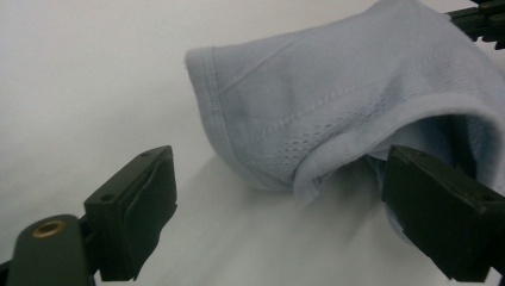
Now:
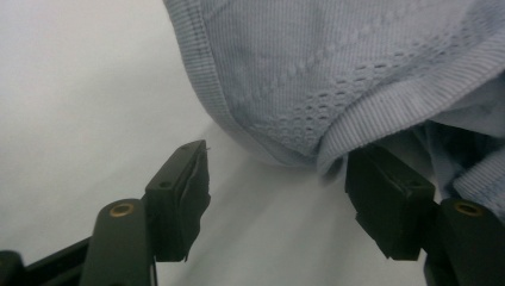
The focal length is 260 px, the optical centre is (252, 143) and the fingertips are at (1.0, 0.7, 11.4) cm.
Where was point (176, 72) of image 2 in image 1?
[184, 113]
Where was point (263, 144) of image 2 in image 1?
[256, 174]
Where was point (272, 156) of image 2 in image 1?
[261, 183]
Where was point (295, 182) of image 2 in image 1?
[278, 203]
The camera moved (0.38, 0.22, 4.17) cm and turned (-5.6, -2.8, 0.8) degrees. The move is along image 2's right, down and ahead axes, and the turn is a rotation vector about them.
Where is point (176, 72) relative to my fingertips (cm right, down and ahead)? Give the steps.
In image 1: (184, 113)
Lens distortion: small
Without the rotation = (184, 113) rotated by (5.6, 2.8, -0.8) degrees = (196, 88)
Parallax in x = 196 − 176 = 20 px
Pixels from centre = 196 − 252 = -56 px
Depth = (focal length × move right − pixels from centre × move ahead) / parallax = (260 × 0.38 − (-56) × 4.17) / 20 = (98.8 − (-233.52)) / 20 = 332.32 / 20 = 16.6 cm
Right of the camera = (x − centre x) × depth / focal length = (176 − 252) × 16.6 / 260 = -4.9 cm
Down from the camera = (y − centre y) × depth / focal length = (72 − 143) × 16.6 / 260 = -4.5 cm
From the fingertips = (right, down, depth) − fingertips = (-4.9, -4.5, 16.6) − (1.0, 0.7, 11.4) = (-5.9, -5.2, 5.2) cm
Would closing now pinch that exact spot? no
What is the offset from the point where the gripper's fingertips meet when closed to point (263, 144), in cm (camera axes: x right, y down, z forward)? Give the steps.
In image 1: (256, 174)
Lens distortion: small
Without the rotation = (256, 174) rotated by (5.6, 2.8, -0.8) degrees = (269, 148)
Parallax in x = 269 − 263 = 6 px, too small to triangulate
Depth by eye ≈ 11.2 cm
Right of the camera = (x − centre x) × depth / focal length = (263 − 252) × 11.2 / 260 = 0.5 cm
Down from the camera = (y − centre y) × depth / focal length = (144 − 143) × 11.2 / 260 = 0.0 cm
From the fingertips = (right, down, depth) − fingertips = (0.5, 0.0, 11.2) − (1.0, 0.7, 11.4) = (-0.5, -0.7, -0.2) cm
Would closing now pinch that exact spot? yes
